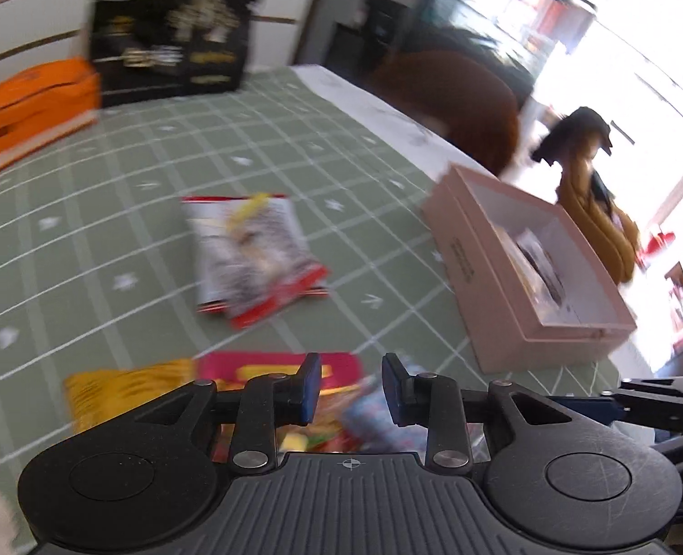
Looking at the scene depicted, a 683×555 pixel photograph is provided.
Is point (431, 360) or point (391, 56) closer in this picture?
point (431, 360)

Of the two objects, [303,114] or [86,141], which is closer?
[86,141]

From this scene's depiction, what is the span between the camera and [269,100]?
17.08 inches

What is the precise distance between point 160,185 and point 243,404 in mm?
253

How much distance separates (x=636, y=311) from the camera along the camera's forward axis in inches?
88.62

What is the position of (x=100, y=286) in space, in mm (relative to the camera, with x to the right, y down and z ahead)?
(-162, 6, 187)

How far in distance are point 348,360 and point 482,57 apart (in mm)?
2108

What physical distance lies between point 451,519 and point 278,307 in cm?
19.3

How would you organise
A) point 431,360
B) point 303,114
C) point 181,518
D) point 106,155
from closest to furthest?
point 181,518
point 431,360
point 106,155
point 303,114

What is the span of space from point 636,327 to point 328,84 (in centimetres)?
58.8

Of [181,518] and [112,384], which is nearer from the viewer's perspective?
[181,518]

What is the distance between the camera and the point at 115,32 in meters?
0.260

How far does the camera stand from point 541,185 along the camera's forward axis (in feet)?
9.410

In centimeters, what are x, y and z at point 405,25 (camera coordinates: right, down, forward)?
(41.4, -169.1, 178.6)

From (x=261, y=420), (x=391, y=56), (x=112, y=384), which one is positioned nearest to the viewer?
(x=261, y=420)

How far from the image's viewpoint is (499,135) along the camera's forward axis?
0.841 metres

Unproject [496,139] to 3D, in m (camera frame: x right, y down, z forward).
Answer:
(0.446, -0.398, 0.851)

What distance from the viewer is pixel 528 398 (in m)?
0.079

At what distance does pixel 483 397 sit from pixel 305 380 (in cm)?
5.5

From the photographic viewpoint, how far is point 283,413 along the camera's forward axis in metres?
0.091

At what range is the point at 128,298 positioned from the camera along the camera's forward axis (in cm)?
19.1

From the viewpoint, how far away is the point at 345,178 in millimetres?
355

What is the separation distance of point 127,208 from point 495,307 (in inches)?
11.93
